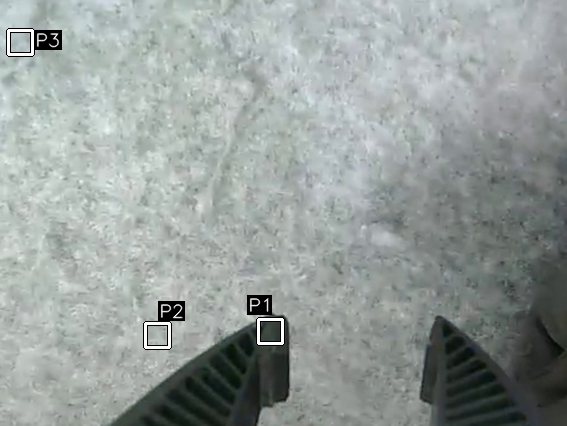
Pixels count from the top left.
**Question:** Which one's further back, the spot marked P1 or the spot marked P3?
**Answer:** The spot marked P3

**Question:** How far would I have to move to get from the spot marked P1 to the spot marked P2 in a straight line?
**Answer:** About 0.087 meters

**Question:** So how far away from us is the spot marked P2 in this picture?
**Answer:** About 0.200 meters

